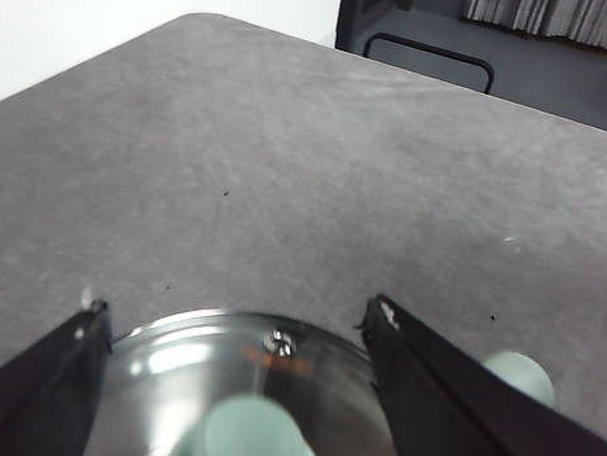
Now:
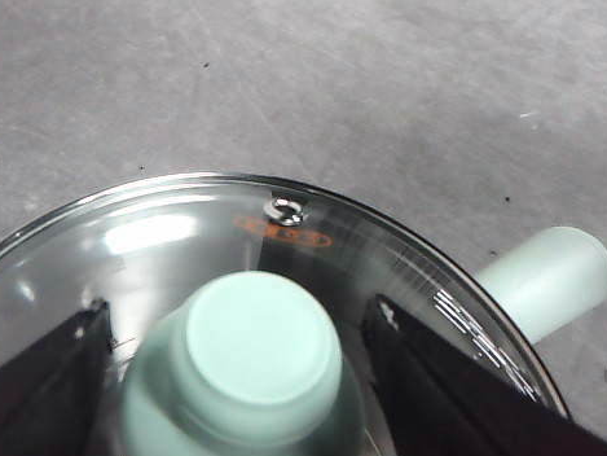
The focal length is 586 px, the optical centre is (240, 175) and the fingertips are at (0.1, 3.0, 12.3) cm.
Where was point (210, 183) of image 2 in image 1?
[224, 319]
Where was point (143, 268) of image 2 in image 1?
[170, 387]
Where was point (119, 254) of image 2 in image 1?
[157, 374]
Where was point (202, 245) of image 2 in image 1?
[217, 368]
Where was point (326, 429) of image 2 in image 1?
out of view
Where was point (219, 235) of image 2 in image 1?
[231, 360]
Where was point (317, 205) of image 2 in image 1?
[307, 334]
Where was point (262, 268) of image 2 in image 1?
[264, 386]
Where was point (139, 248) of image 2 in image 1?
[171, 369]
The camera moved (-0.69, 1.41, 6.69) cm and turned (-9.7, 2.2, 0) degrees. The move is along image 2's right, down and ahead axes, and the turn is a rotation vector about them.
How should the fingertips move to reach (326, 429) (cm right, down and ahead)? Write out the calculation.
In image 1: out of view, so can't triangulate
Estimated depth ≈ 10.3 cm
Right of the camera = (x - centre x) * depth / focal length = (326 - 240) * 10.3 / 586 = 1.5 cm
Down from the camera = (y - centre y) * depth / focal length = (429 - 175) * 10.3 / 586 = 4.5 cm
Offset = (right, down, depth) - fingertips = (1.5, 4.5, 10.3) - (0.1, 3.0, 12.3) = (1.4, 1.5, -2.0) cm
Would closing now pinch that exact spot? yes
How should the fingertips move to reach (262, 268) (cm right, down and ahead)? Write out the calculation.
In image 1: (264, 386)
Lens distortion: small
With the camera's turn undone = (264, 386) rotated by (9.7, -2.2, 0) degrees = (241, 279)
Shift in x = 241 - 262 = -21 px
Pixels from centre = 241 - 240 = 1 px
Depth = (focal length * move right - pixels from centre * move ahead) / shift = (586 * (-0.69) - 1 * 6.69) / (-21) = (-404.34 - 6.69) / (-21) = -411.03 / (-21) = 19.6 cm
Right of the camera = (x - centre x) * depth / focal length = (262 - 240) * 19.6 / 586 = 0.7 cm
Down from the camera = (y - centre y) * depth / focal length = (268 - 175) * 19.6 / 586 = 3.1 cm
Offset = (right, down, depth) - fingertips = (0.7, 3.1, 19.6) - (0.1, 3.0, 12.3) = (0.6, 0.1, 7.3) cm
Would closing now pinch that exact spot? no
